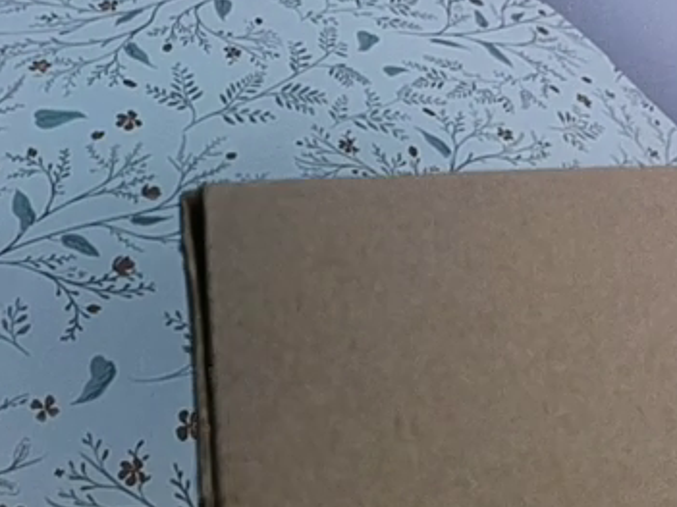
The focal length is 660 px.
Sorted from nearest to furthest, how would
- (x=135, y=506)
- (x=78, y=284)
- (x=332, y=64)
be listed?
(x=135, y=506)
(x=78, y=284)
(x=332, y=64)

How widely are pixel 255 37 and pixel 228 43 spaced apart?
0.078 feet

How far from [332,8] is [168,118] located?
0.681 feet

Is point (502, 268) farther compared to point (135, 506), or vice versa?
point (135, 506)

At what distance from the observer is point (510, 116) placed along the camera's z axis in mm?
508

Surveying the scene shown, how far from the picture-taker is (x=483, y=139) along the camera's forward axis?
1.565 ft

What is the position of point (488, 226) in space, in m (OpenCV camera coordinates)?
(0.019, -0.003, 0.080)

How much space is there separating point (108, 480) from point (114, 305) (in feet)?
0.297

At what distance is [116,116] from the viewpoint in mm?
387

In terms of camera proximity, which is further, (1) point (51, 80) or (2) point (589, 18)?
(2) point (589, 18)

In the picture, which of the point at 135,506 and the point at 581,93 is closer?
the point at 135,506

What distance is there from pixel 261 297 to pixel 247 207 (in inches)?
0.61

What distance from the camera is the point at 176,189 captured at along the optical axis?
36.6 centimetres

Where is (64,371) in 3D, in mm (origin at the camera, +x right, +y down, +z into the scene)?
(-126, 56, 284)

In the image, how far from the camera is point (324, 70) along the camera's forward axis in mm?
474

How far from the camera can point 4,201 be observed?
0.327 m

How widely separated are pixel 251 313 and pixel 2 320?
0.269 metres

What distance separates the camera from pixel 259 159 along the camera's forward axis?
0.401 meters

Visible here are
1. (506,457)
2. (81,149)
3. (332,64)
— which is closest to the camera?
(506,457)

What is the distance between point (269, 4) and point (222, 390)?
499 mm

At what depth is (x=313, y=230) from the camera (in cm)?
7.8

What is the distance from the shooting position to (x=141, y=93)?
406 mm

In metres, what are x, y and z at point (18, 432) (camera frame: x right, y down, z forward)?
(-0.139, 0.081, 0.259)
